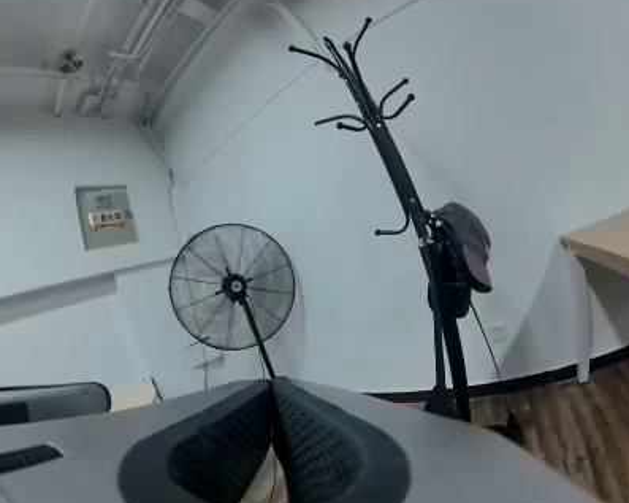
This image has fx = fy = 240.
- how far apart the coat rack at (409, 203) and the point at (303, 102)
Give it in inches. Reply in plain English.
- The estimated distance from the point at (303, 102) to the coat rack at (409, 203) is 46.0 inches.
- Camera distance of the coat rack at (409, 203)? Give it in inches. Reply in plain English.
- In camera coordinates, the coat rack at (409, 203) has a depth of 29.0 inches.
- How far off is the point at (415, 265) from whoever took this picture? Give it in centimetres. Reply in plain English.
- Measured from the camera, the point at (415, 265) is 131.5 centimetres away.
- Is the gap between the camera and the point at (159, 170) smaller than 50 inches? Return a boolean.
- false
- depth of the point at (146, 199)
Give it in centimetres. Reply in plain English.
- From the lens, the point at (146, 199) is about 198.9 centimetres away.
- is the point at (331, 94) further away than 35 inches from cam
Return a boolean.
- true
